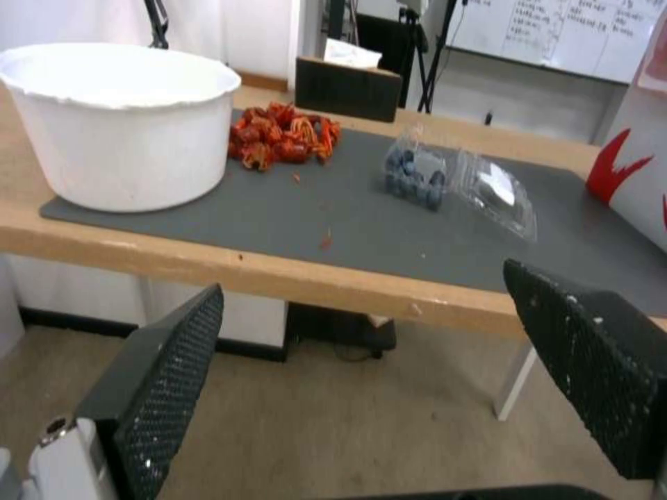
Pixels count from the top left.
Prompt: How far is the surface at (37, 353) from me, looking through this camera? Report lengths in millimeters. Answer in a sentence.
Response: The surface at (37, 353) is at a depth of 1205 millimeters.

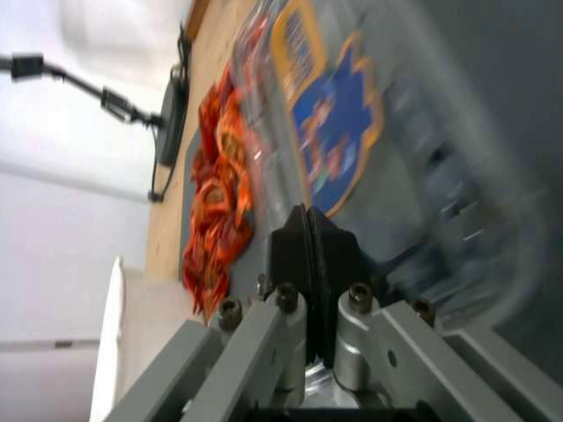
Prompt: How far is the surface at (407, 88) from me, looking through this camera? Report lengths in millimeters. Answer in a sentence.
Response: The surface at (407, 88) is at a depth of 137 millimeters.

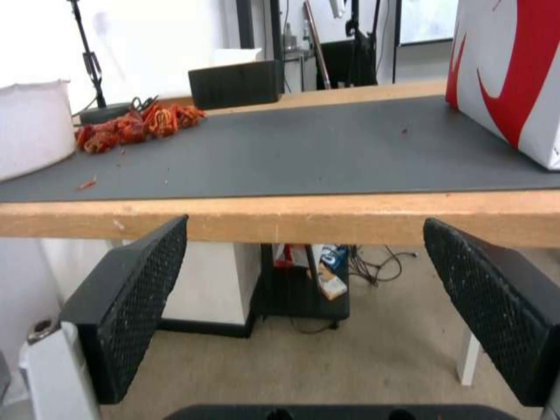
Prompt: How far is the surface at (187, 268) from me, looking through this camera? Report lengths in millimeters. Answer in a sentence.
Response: The surface at (187, 268) is at a depth of 1184 millimeters.

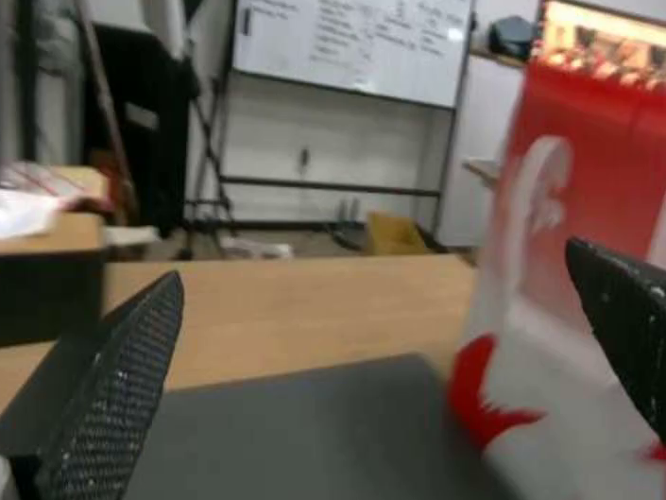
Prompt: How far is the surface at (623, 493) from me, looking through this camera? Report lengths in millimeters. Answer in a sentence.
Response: The surface at (623, 493) is at a depth of 319 millimeters.

